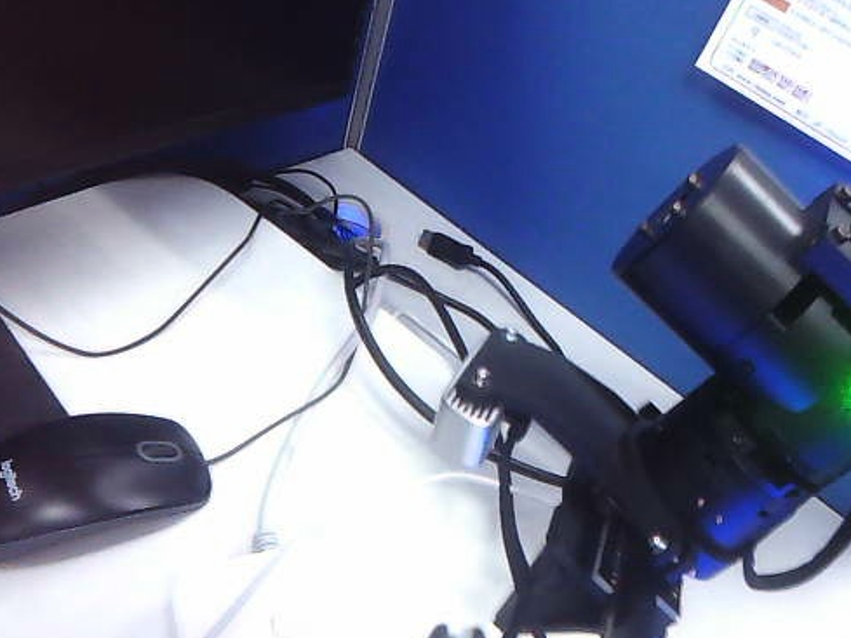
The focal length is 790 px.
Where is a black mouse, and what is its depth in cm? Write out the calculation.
Position in the image: (68, 482)
Edges: (62, 418), (95, 550)
Apparent span = sqrt((95 - 62)^2 + (550 - 418)^2) = 136 px
Real span: about 6.3 cm
Depth = focal length * real span / apparent span = 790 * 6.3 / 136 = 36.6 cm
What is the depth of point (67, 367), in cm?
42.5
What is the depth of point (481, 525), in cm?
44.2
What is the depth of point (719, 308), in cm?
25.5
